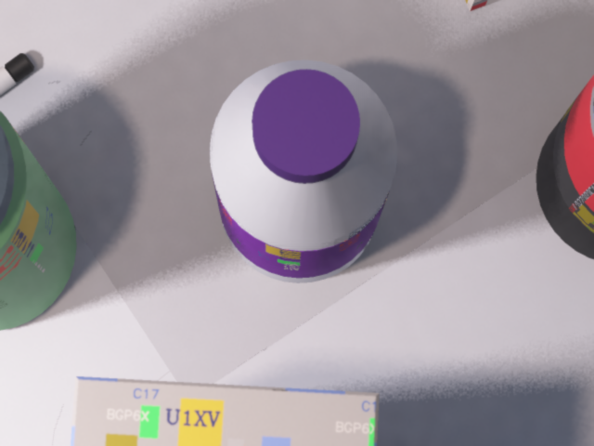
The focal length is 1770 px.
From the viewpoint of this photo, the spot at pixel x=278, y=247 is 0.540 metres away.
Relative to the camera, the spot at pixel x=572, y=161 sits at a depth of 0.555 metres.
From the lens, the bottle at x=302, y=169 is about 0.487 metres away.
